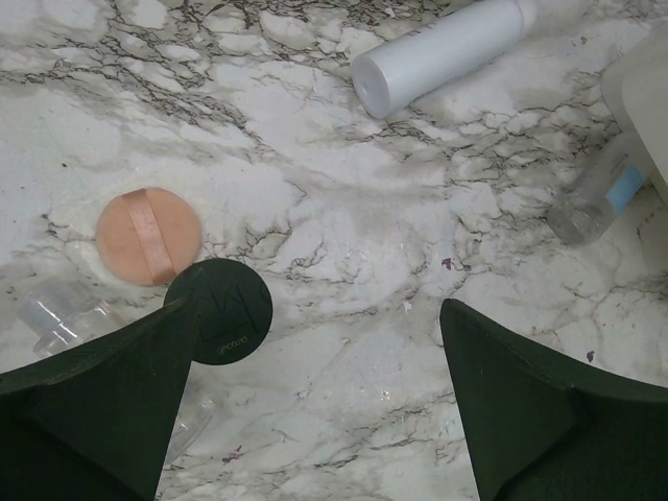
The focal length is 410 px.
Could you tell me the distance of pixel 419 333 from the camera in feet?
0.98

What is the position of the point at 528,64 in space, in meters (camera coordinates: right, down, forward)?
(0.162, -0.162, 0.343)

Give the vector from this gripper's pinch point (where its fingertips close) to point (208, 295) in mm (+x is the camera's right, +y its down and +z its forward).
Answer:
(-68, 4, 87)

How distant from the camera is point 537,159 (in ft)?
1.11

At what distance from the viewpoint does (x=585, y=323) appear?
340 millimetres

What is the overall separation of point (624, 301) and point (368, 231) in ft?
0.79

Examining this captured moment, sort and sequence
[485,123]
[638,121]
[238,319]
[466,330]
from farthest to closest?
1. [485,123]
2. [638,121]
3. [238,319]
4. [466,330]

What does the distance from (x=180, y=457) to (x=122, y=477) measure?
17.7 centimetres

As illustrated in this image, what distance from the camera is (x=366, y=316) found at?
0.29 metres

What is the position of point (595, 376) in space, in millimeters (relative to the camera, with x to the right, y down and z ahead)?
(50, 23, 78)

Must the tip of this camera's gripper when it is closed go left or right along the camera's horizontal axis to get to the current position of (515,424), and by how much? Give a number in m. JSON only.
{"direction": "right", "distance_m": 0.045}

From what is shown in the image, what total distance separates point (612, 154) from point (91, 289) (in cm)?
38.8

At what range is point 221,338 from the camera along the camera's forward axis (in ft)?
0.78

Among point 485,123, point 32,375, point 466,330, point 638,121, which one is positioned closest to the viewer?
point 32,375

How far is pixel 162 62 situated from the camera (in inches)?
10.40

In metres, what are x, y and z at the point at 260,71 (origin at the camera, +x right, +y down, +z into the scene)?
(-0.053, -0.127, 0.281)

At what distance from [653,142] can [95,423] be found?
1.096ft

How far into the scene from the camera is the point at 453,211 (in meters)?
0.31

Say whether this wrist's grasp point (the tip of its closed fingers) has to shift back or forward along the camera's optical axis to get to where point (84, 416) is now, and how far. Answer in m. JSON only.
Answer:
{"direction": "back", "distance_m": 0.067}

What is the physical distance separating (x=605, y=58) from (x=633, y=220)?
148 millimetres

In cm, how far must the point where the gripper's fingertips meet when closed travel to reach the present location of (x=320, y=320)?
13.4

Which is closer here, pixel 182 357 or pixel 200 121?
pixel 182 357

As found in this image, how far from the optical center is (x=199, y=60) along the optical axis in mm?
271

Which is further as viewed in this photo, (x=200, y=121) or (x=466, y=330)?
(x=200, y=121)

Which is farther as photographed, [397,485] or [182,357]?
[397,485]

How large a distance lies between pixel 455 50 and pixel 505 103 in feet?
0.26

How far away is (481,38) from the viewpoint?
286mm
